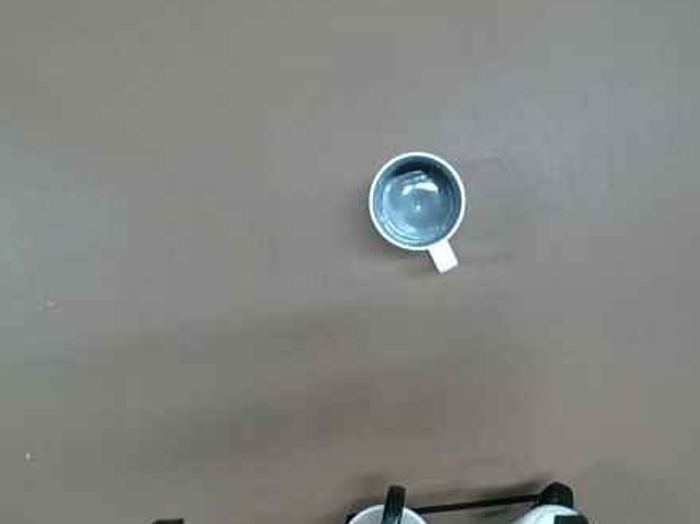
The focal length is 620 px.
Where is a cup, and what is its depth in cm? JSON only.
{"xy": [417, 194], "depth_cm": 57.6}
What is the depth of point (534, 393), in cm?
64.0
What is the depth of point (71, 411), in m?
0.660
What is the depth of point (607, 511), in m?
0.656
